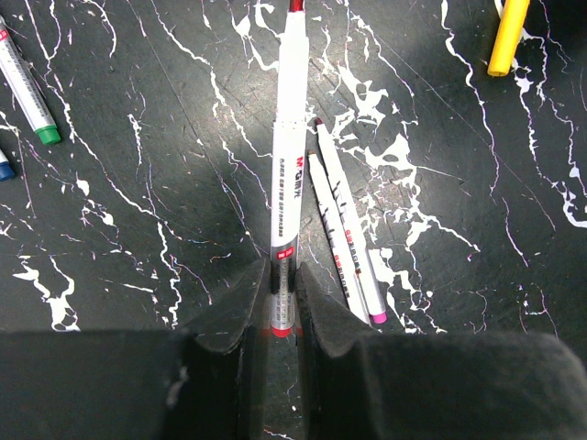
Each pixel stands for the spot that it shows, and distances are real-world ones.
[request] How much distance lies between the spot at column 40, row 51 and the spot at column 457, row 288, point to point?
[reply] 28.0 centimetres
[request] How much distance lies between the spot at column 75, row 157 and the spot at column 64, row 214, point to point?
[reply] 3.3 centimetres
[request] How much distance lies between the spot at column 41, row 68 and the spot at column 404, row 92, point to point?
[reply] 19.8 centimetres
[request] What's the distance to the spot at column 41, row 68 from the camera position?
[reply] 18.5 centimetres
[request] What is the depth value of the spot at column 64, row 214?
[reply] 20.1 centimetres
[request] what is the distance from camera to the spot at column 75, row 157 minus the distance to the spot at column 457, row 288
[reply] -4.4 centimetres
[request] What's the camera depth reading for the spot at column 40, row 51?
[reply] 18.4 centimetres
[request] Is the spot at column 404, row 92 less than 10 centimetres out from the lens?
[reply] no
